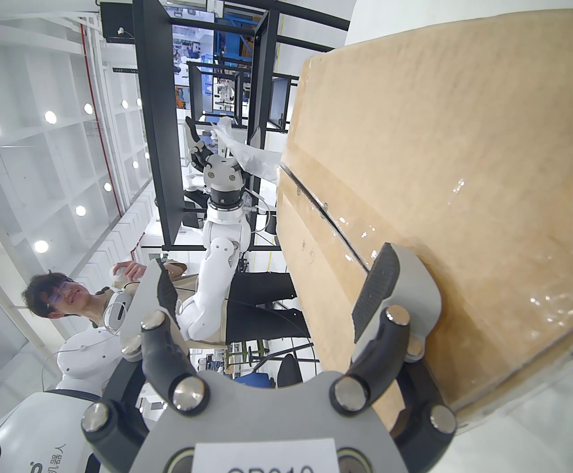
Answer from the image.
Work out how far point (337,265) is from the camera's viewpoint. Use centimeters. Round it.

16 cm

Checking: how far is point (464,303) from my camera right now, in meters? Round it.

0.07 m

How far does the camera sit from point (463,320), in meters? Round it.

0.07 m

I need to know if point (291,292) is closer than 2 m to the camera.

yes

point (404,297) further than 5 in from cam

no

